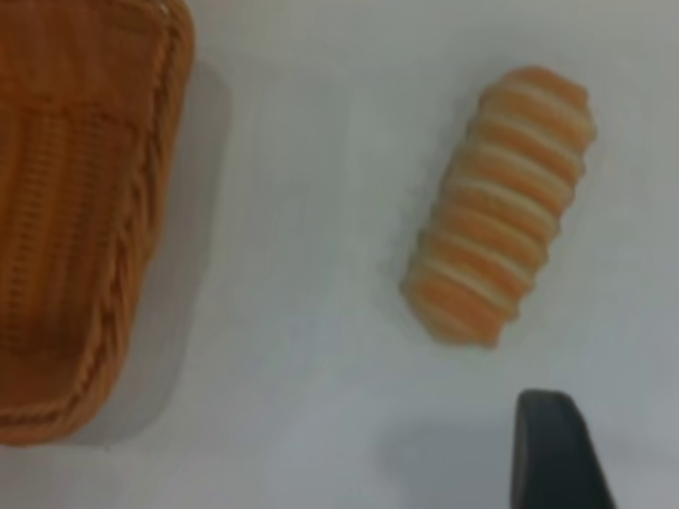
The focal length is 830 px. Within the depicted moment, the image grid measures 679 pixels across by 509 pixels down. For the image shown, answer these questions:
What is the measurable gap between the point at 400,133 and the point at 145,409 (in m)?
0.191

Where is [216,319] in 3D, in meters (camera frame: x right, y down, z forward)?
(-0.061, 0.033, 0.419)

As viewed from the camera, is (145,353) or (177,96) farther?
(145,353)

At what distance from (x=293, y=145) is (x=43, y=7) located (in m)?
0.134

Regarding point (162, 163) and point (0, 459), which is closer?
point (162, 163)

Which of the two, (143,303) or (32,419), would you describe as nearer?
(32,419)

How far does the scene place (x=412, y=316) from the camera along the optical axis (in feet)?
1.379

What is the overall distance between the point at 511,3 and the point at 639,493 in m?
0.265

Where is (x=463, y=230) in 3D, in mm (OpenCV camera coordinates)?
(58, -11, 388)

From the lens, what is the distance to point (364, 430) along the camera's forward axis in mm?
408

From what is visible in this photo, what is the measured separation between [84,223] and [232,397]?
0.375ft

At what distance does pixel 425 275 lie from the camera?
38.9 centimetres

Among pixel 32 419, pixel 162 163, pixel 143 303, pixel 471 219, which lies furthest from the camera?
pixel 143 303

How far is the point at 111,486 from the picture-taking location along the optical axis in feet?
1.316

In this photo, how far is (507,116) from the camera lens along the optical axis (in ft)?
1.323

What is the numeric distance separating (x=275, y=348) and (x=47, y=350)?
109 millimetres

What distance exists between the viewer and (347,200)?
43.3 centimetres

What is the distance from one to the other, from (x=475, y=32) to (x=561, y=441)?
378 millimetres

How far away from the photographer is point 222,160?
1.430ft

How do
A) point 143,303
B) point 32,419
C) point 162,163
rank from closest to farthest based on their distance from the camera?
point 32,419 → point 162,163 → point 143,303

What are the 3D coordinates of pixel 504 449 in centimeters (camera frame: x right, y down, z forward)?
(8.1, 9.6, 40.7)

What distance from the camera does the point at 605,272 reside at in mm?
427

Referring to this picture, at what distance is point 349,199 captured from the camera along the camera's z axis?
1.420ft
